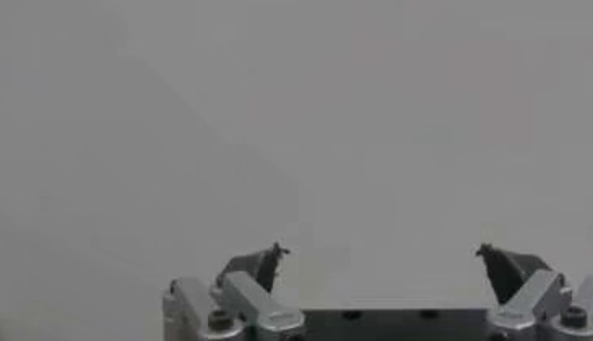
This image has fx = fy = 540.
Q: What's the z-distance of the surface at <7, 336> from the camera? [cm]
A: 64.1 cm
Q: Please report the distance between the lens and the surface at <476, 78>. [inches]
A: 22.6 in
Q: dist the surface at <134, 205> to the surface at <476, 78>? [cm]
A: 40.4 cm
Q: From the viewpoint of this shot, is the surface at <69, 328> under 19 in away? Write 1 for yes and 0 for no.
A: 0
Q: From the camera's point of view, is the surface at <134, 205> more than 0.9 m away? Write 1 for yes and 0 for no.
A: 0
